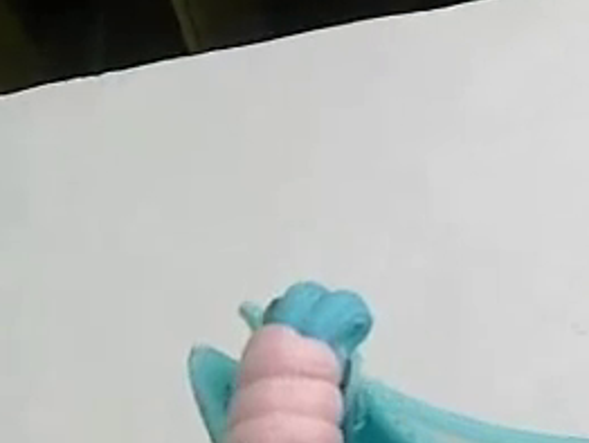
The actual distance between the spot at <484, 333> and the spot at <261, 210> is close to 4.6 inches.
Relative to the camera, the spot at <176, 423> sits at a depth of 14.6 inches.
In terms of distance to the camera, between the spot at <324, 403> and the spot at <515, 232> the larger belongs to the spot at <515, 232>.
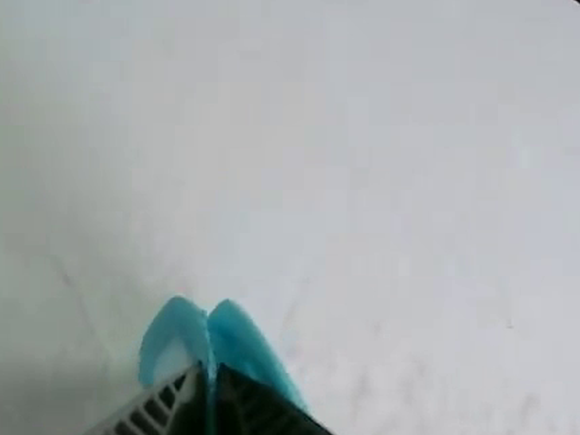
The actual distance between the spot at <164, 204> and the spot at <250, 74> is close to 3.2 inches.
Relative to the camera, the spot at <250, 74> sits at a depth of 12.6 inches.
In terms of distance to the camera, between the spot at <10, 376> and the spot at <477, 119> the larger belongs to the spot at <477, 119>.
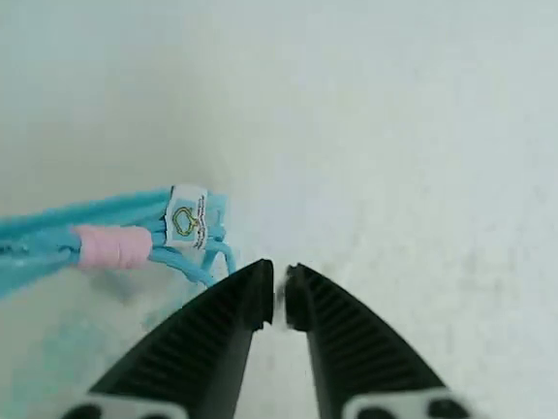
The actual distance between the spot at <548, 77> and the spot at <542, 156> is close to 2.2 inches.
Relative to the camera, the spot at <280, 238> sits at a depth of 12.1 inches.
In terms of distance to the camera, between the spot at <546, 261> and the spot at <1, 110> the larger belongs to the spot at <1, 110>.
